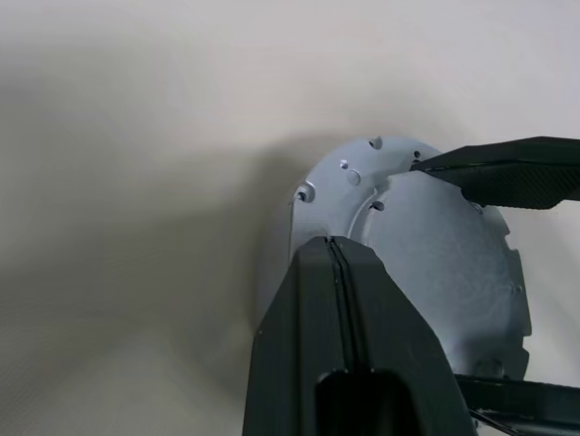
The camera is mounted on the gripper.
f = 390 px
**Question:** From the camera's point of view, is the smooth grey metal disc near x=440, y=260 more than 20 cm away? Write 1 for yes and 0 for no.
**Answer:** 0

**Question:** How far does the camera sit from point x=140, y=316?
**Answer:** 11.1 cm.

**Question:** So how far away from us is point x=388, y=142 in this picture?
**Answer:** 13.4 cm.

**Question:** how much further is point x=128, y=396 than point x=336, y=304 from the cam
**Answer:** 3.6 cm.

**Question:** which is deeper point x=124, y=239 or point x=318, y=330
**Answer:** Point x=124, y=239.

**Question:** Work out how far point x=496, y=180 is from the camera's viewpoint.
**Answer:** 12.8 cm.

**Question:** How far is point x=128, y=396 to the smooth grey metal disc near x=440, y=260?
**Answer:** 9.6 cm.

